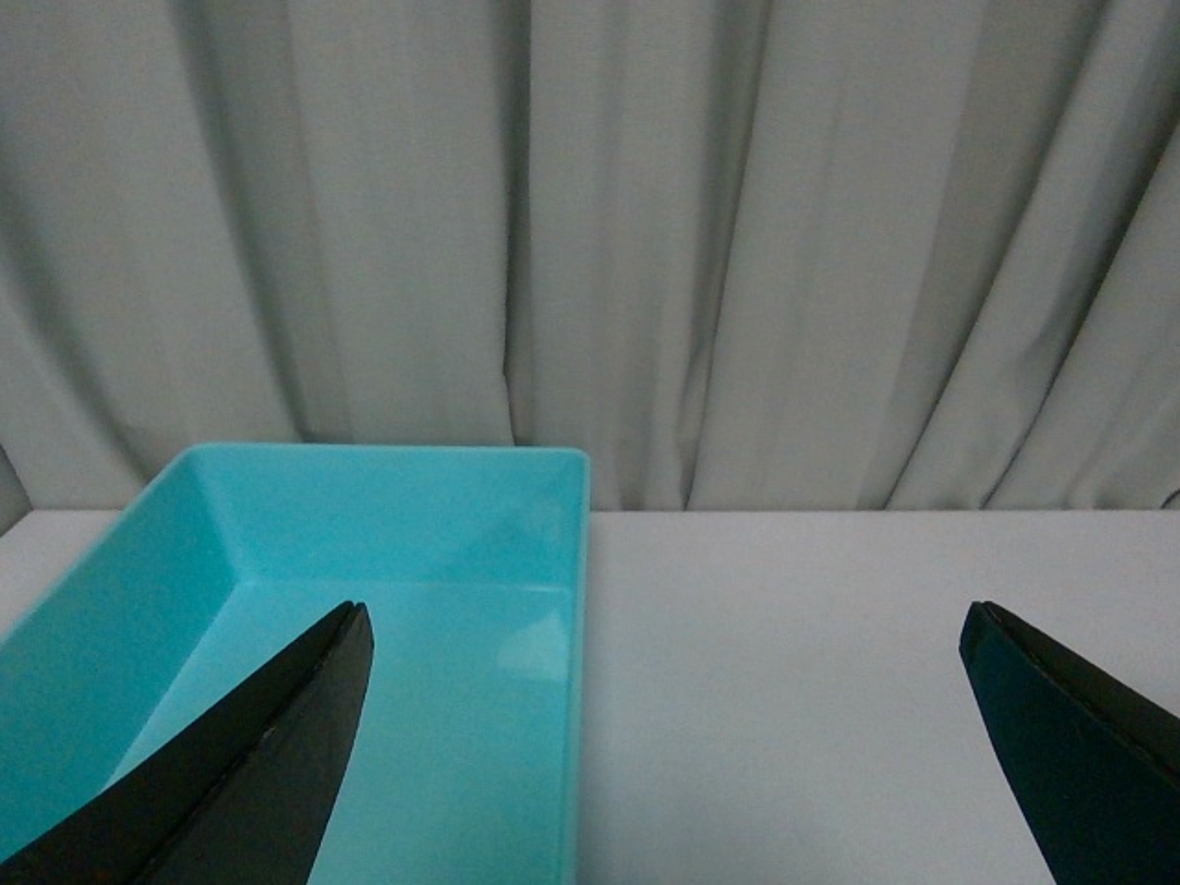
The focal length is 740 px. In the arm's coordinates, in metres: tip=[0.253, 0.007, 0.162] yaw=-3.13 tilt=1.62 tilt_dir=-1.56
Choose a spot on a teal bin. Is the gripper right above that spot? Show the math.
Teal bin: at (247, 539)
Where the gripper would land: below the image
Gap right in the image ≈ -0.221 m
Gap up in the image ≈ 0.312 m
Image right, in the arm's axes = (cos(yaw), sin(yaw)) = (cos(-3.13), sin(-3.13)) = (-1.000, -0.012)
Image up, in the arm's axes = (-sin(yaw), cos(yaw)) = (0.012, -1.000)
Move = gap right × image right + gap up × image up = -0.221 × (-1.000, -0.012) + 0.312 × (0.012, -1.000) = (0.225, -0.309) m
Target = tip + move = (0.253, 0.007) + (0.225, -0.309) = (0.478, -0.302) m
Distance to move = √(0.225² + (-0.309)²) = 0.382 m
Lined up (within 0.02 m)? 0.382 ≥ 0.02, so no
